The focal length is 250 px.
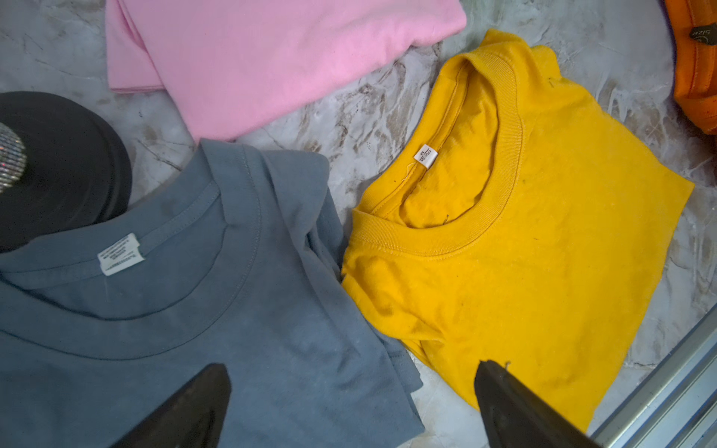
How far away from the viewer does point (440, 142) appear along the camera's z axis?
20.6cm

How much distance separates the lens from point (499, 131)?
0.645 feet

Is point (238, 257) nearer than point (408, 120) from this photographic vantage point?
Yes

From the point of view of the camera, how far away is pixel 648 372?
224 millimetres

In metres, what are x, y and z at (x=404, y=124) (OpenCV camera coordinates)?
(0.042, -0.084, 0.212)

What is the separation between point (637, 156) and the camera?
21.7 cm

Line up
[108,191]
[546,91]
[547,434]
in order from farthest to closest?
[546,91], [108,191], [547,434]

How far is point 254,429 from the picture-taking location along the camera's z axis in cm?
17.3

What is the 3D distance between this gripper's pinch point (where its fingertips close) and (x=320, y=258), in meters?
0.085

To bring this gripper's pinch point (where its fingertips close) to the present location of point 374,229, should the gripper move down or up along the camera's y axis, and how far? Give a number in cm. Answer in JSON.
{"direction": "up", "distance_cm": 5.2}

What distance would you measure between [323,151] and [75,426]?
0.778ft

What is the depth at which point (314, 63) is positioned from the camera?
0.619 feet

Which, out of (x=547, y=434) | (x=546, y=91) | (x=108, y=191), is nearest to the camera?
(x=547, y=434)

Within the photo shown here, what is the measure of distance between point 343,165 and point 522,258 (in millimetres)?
161

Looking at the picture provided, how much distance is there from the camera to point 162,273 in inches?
6.74

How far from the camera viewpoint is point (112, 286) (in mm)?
167

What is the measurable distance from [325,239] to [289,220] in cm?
3.9

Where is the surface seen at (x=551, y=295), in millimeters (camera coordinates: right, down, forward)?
(161, 49, 205)

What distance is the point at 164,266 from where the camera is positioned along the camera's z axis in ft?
0.562

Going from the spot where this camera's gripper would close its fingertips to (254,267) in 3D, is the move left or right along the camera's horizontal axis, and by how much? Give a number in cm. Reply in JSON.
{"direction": "left", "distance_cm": 7.0}

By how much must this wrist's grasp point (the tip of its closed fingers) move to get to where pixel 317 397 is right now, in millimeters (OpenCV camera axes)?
(-26, 61, 84)

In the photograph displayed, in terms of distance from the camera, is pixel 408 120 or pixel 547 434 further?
pixel 408 120

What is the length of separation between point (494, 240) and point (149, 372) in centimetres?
26.3

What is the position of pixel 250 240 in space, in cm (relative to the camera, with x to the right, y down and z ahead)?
(-7.2, 0.7, 17.4)

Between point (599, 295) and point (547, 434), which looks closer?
point (547, 434)

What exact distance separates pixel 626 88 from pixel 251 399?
1.348ft

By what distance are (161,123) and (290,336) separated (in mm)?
180
